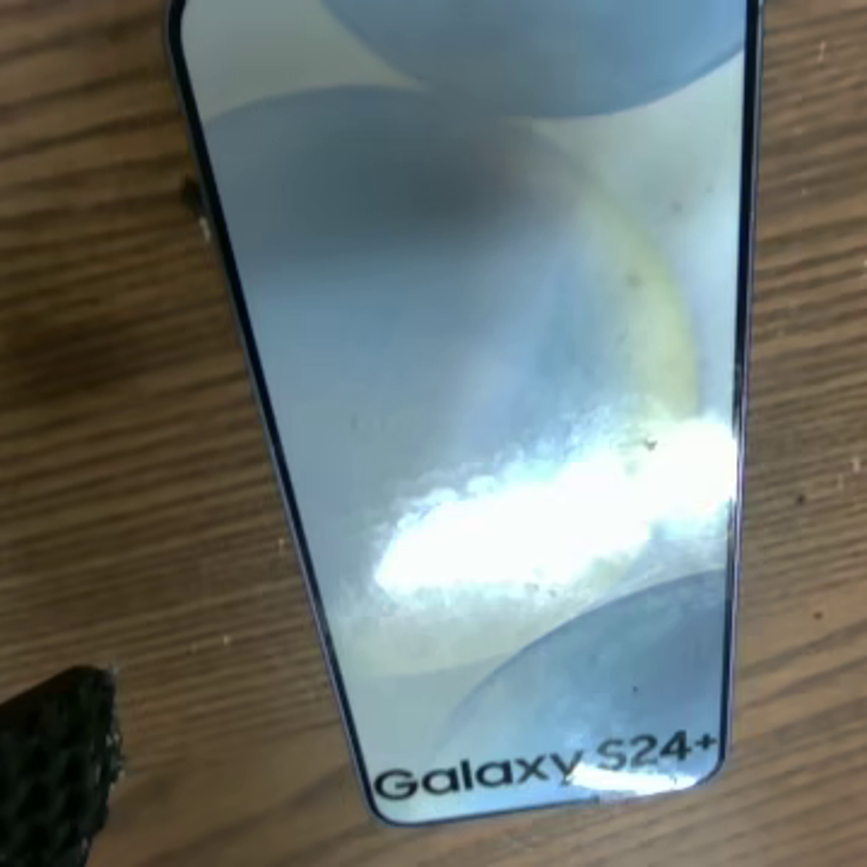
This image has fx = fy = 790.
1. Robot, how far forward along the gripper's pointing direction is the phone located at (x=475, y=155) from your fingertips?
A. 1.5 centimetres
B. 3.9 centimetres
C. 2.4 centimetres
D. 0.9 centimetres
B
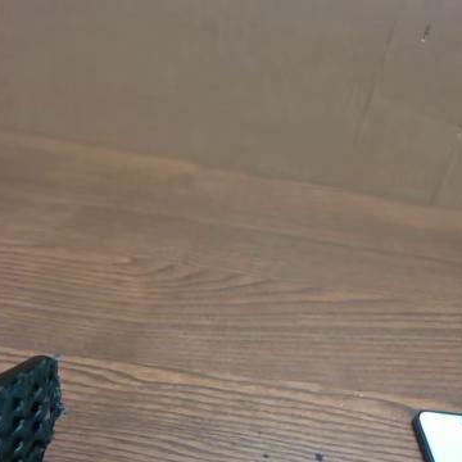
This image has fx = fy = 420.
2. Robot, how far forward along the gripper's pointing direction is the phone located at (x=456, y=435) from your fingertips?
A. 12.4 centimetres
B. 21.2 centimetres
A
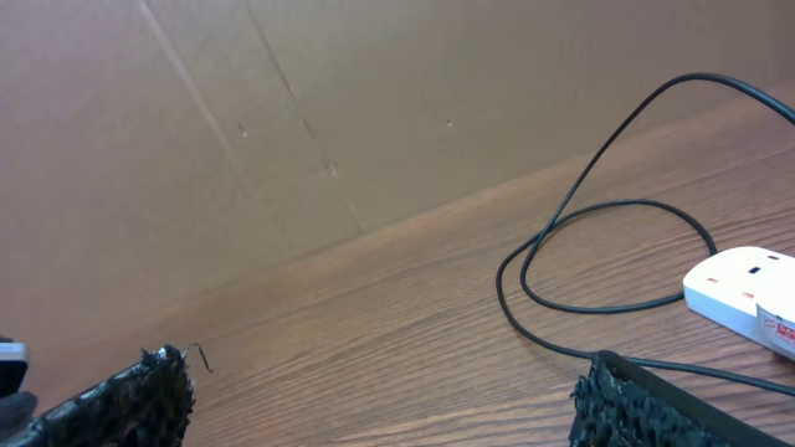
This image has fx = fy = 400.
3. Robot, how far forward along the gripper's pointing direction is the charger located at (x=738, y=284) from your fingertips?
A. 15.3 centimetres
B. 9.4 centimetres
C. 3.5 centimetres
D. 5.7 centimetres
A
